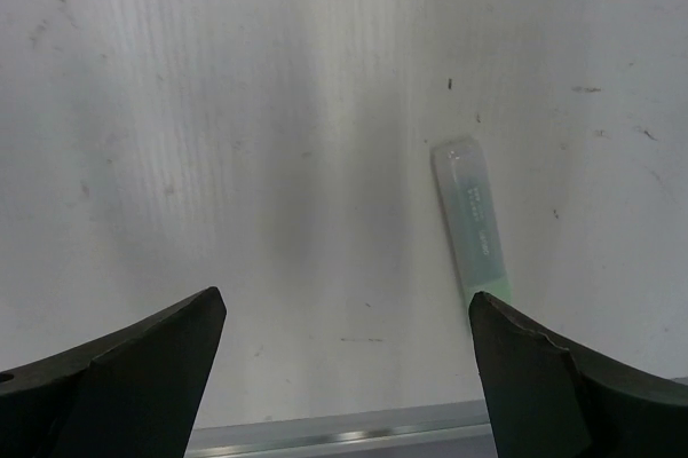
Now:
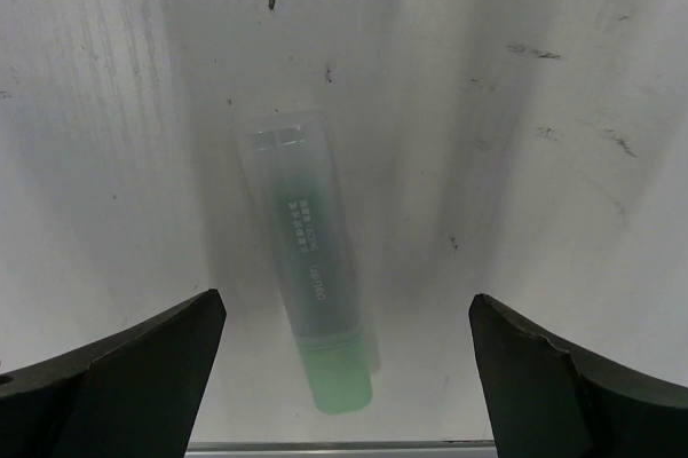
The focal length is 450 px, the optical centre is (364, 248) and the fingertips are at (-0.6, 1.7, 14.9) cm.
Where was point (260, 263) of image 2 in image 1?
[441, 240]
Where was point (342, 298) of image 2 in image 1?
[497, 254]
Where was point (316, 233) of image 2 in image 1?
[482, 208]
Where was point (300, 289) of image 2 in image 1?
[472, 250]
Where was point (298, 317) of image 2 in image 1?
[470, 271]
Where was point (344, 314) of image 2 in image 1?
[498, 265]
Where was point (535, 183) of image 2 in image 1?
[599, 166]
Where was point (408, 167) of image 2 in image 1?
[524, 166]
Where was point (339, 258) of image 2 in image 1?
[494, 226]
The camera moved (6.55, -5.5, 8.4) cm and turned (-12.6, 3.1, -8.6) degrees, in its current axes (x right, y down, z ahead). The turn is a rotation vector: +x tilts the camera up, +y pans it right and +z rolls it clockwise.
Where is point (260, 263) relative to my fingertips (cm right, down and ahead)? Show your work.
Same point in image 1: (441, 240)
Lens distortion: small
Corrected for the turn = (441, 240) rotated by (12.6, -3.1, 8.6) degrees = (426, 150)
Parallax in x = 426 - 260 = 166 px
Pixels from centre = 426 - 364 = 62 px
Depth = (focal length · move right - pixels from centre · move ahead) / parallax = (450 · 6.55 - 62 · 8.4) / 166 = (2947.5 - 520.8) / 166 = 2426.7 / 166 = 14.6 cm
Right of the camera = (x - centre x) · depth / focal length = (260 - 364) · 14.6 / 450 = -3.4 cm
Down from the camera = (y - centre y) · depth / focal length = (263 - 248) · 14.6 / 450 = 0.5 cm
Offset = (right, down, depth) - fingertips = (-3.4, 0.5, 14.6) - (-0.6, 1.7, 14.9) = (-2.8, -1.2, -0.3) cm
Between the fingers? maybe
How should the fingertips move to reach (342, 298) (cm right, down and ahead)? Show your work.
Same point in image 1: (497, 254)
Lens distortion: small
Corrected for the turn = (497, 254) rotated by (12.6, -3.1, 8.6) degrees = (478, 173)
Parallax in x = 478 - 342 = 136 px
Pixels from centre = 478 - 364 = 114 px
Depth = (focal length · move right - pixels from centre · move ahead) / parallax = (450 · 6.55 - 114 · 8.4) / 136 = (2947.5 - 957.6) / 136 = 1989.9 / 136 = 14.6 cm
Right of the camera = (x - centre x) · depth / focal length = (342 - 364) · 14.6 / 450 = -0.7 cm
Down from the camera = (y - centre y) · depth / focal length = (298 - 248) · 14.6 / 450 = 1.6 cm
Offset = (right, down, depth) - fingertips = (-0.7, 1.6, 14.6) - (-0.6, 1.7, 14.9) = (-0.1, -0.1, -0.3) cm
Between the fingers? yes
